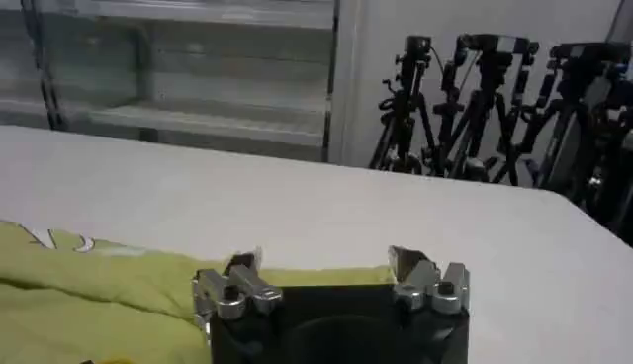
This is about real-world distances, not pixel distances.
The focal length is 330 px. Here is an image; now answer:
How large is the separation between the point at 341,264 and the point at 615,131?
1.110m

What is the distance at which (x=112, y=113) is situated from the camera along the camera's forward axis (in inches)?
48.24

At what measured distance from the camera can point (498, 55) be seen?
1043 mm

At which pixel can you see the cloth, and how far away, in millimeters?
(110, 298), 284 millimeters

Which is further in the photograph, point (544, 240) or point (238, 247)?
point (544, 240)

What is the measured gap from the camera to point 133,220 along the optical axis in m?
0.415

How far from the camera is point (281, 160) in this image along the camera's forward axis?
650mm

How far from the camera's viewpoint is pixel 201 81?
147.7 centimetres

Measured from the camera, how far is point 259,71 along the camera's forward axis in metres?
1.416

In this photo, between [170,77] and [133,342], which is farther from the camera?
[170,77]

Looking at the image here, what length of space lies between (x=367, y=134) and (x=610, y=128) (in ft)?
2.907

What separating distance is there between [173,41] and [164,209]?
50.20 inches

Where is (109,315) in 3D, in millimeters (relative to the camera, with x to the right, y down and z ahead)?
(-175, 105, 269)

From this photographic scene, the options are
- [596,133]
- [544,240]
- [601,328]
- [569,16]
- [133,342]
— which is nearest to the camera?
[133,342]

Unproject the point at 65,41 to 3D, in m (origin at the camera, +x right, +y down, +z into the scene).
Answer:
(-0.878, -0.507, 1.117)

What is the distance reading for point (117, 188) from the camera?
1.622ft

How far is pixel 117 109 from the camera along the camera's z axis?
1308 millimetres

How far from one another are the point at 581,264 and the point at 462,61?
33.18 inches
